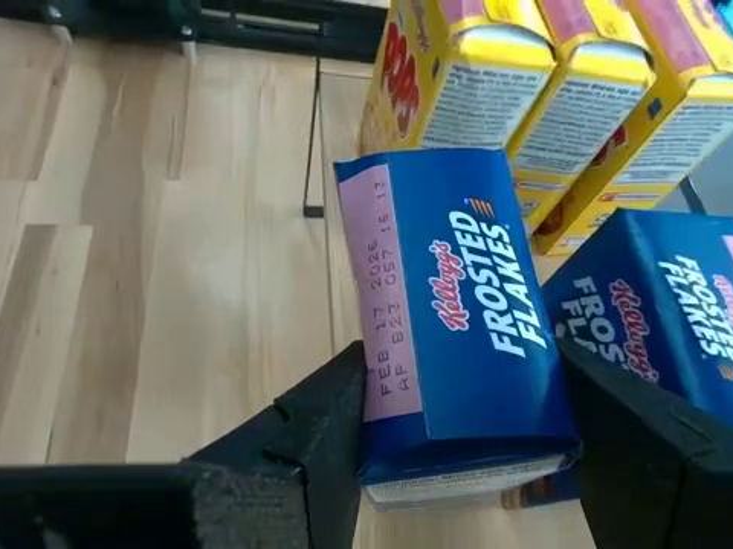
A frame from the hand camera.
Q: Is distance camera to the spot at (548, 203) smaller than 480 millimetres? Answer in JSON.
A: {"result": true}
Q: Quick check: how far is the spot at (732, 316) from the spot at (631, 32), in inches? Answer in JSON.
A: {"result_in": 4.1}
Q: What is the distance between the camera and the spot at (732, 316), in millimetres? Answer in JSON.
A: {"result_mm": 118}
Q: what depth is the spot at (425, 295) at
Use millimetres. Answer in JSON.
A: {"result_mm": 93}
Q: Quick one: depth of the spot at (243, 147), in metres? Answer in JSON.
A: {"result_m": 0.460}
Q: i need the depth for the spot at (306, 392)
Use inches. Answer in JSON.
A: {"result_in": 3.1}
